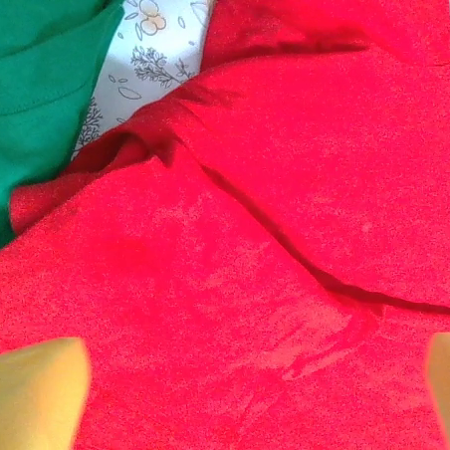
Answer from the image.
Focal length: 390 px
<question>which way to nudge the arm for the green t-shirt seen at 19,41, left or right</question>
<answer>Left.</answer>
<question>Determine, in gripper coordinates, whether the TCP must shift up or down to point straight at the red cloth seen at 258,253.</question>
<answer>Down.</answer>
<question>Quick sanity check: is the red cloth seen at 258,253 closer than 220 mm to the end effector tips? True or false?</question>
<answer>True.</answer>
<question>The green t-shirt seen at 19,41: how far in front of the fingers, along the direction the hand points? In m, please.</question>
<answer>0.089 m.</answer>
